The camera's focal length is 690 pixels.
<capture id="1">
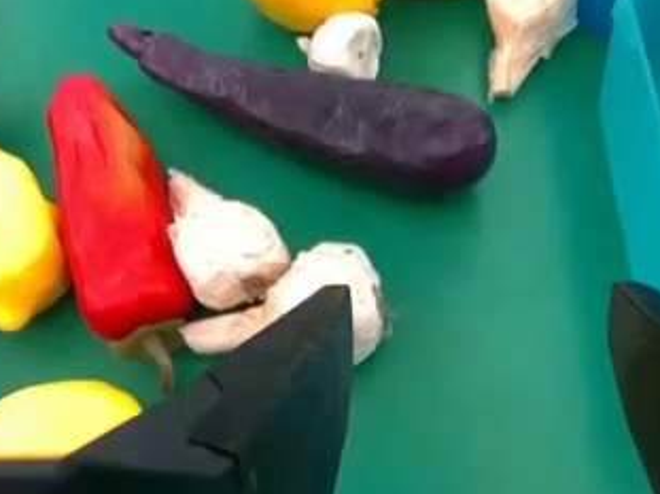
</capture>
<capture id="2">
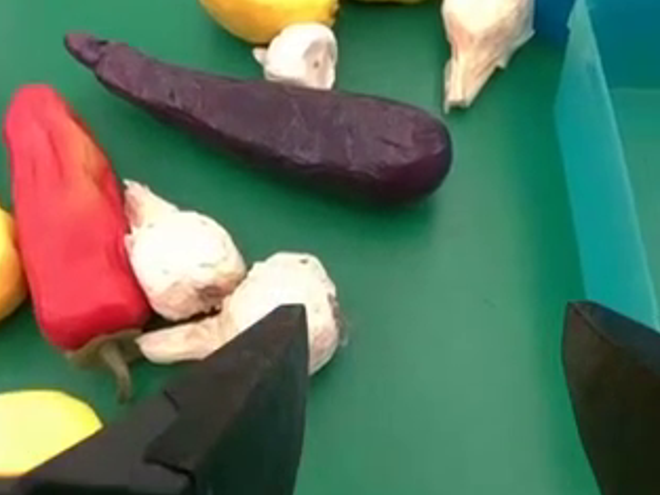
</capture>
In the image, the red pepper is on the left.
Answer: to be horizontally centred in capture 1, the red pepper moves right.
